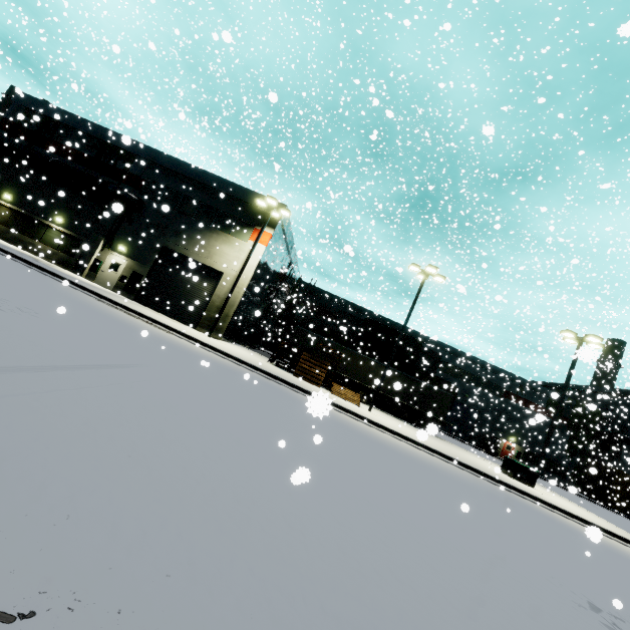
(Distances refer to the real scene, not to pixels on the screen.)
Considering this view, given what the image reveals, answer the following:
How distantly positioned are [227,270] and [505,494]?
2035 centimetres

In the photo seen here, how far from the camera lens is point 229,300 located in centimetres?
2269

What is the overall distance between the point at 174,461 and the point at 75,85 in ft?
41.1

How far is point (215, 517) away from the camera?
306cm

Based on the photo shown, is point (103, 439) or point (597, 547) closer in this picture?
point (103, 439)

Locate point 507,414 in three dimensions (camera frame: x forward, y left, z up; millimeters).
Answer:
(42788, -25590, -13302)

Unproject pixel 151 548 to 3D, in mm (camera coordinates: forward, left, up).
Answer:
(2353, 1196, -1710)

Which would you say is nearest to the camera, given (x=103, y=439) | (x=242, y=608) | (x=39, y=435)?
(x=242, y=608)

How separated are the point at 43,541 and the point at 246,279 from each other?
70.4ft

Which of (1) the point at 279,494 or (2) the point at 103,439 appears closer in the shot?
(2) the point at 103,439

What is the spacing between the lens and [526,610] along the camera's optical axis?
159 inches

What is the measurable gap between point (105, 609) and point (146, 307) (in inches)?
887

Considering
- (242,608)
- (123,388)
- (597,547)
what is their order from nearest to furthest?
1. (242,608)
2. (123,388)
3. (597,547)

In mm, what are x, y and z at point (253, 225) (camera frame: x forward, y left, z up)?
(23780, 4577, 6651)

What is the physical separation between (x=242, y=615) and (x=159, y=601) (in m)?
0.56

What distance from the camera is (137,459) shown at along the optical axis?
11.3ft

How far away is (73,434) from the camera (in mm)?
3353

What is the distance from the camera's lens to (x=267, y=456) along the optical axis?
5215mm

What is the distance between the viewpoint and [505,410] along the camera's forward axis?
42.9 metres

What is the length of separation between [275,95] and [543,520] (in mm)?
14992

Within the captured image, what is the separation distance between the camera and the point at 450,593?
363 centimetres

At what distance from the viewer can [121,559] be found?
216 cm

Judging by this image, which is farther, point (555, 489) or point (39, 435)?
point (555, 489)
